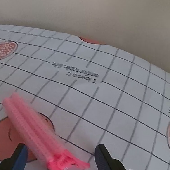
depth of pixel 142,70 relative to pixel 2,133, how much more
Approximately 0.074 metres.
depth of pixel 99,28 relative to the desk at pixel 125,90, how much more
Approximately 0.097 metres.
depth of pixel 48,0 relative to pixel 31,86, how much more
Approximately 0.096 metres.
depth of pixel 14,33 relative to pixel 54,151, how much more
Approximately 0.143 metres.
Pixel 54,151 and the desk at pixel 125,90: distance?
Looks like 0.108 metres.
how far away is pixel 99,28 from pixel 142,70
About 0.124 metres apart.
